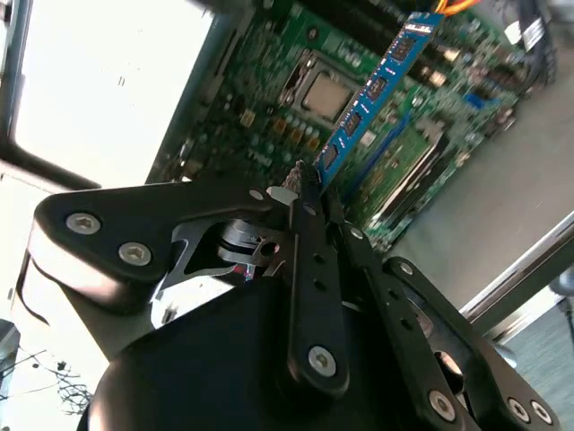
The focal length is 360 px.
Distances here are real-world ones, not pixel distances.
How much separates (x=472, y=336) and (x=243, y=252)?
72 millimetres

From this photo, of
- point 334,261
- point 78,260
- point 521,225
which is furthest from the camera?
point 521,225

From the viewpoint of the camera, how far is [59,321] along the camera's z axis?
0.240ft

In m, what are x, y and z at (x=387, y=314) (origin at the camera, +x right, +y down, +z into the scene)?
(0.025, 0.025, 0.087)

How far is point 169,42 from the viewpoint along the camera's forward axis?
0.173 metres

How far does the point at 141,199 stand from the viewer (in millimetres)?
90

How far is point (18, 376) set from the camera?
1657 millimetres

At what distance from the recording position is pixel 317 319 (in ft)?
0.246

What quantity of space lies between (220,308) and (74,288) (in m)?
0.029

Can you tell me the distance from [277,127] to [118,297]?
28.4 centimetres

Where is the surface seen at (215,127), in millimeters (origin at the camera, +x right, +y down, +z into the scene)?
(-67, -82, 339)

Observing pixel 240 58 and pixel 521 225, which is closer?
pixel 521 225

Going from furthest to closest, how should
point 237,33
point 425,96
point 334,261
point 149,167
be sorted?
point 425,96 → point 237,33 → point 149,167 → point 334,261

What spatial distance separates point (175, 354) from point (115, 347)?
14 mm

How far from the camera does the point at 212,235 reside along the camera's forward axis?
0.370 feet

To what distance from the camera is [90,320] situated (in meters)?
0.069

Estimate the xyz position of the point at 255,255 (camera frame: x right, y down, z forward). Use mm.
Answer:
(-10, 14, 115)

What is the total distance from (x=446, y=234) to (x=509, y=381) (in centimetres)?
27.1

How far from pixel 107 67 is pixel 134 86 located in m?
0.015

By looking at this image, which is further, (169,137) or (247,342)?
(169,137)

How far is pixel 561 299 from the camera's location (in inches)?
18.63

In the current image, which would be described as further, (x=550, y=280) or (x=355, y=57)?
(x=355, y=57)

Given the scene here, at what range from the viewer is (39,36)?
17.1cm
